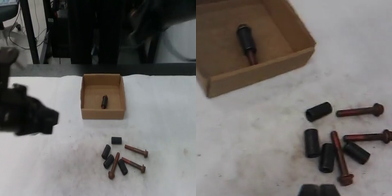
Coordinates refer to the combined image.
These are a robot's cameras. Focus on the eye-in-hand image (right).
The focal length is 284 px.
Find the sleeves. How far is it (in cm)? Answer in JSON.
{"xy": [311, 143], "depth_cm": 34.8}
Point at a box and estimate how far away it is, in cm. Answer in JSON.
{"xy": [261, 68], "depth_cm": 35.3}
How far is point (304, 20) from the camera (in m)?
0.467
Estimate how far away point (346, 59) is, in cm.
45.8
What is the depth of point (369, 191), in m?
0.362
